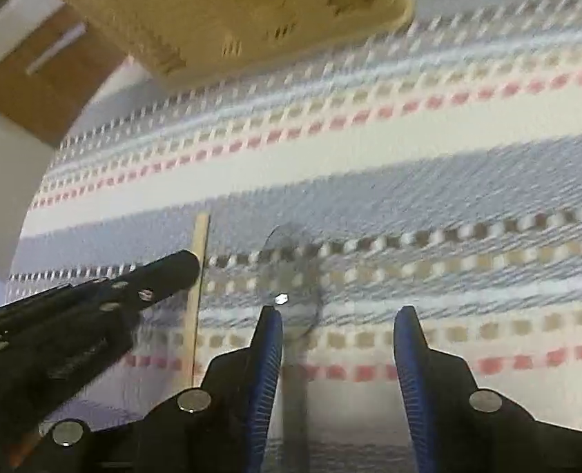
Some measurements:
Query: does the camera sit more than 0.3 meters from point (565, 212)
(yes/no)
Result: No.
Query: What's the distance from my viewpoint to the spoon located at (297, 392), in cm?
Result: Looks like 18.0 centimeters.
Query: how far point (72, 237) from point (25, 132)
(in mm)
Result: Around 477 millimeters.
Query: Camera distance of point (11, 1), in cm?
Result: That's 38.8 centimeters.
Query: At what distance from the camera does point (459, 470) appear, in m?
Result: Point (459, 470) sits about 0.064 meters away.
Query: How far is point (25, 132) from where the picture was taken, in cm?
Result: Roughly 62.9 centimeters.
